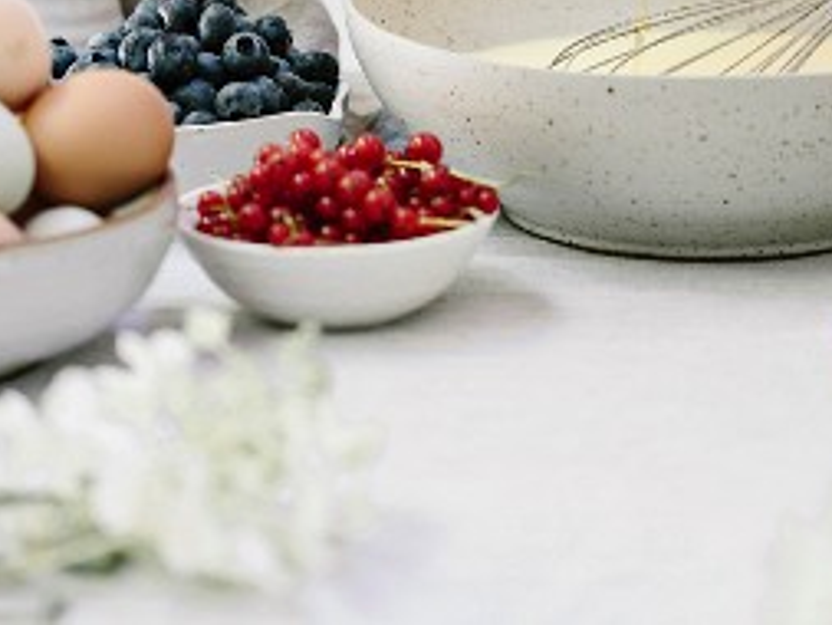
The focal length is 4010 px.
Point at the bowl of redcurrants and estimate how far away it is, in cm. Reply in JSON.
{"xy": [340, 228], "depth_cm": 143.9}
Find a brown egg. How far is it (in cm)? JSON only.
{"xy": [100, 136], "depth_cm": 138.7}
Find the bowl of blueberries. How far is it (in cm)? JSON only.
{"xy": [218, 77], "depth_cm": 159.6}
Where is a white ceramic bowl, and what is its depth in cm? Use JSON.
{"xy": [333, 274], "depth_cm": 141.7}
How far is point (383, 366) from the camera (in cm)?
140.6
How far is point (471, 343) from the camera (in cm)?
142.8
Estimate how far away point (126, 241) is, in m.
1.363
